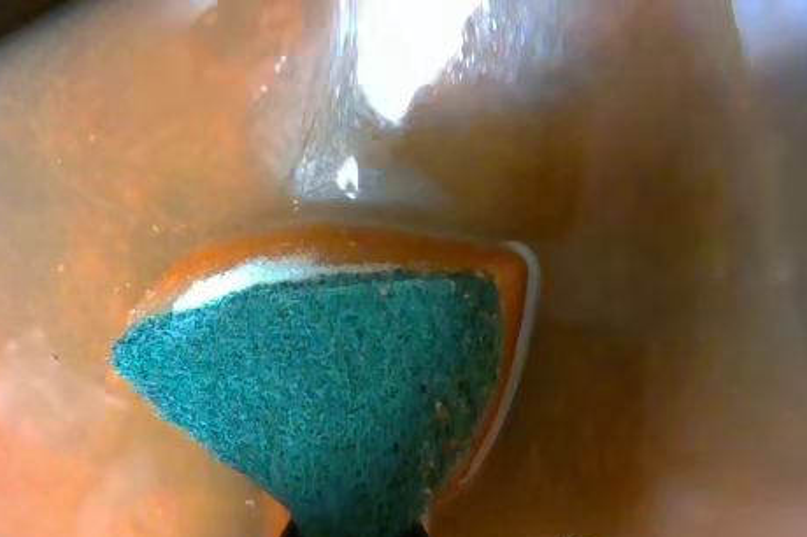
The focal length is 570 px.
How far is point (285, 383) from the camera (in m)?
0.070
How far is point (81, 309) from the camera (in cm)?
9.7
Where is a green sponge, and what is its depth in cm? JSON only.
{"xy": [325, 374], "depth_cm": 6.9}
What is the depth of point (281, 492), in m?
0.072
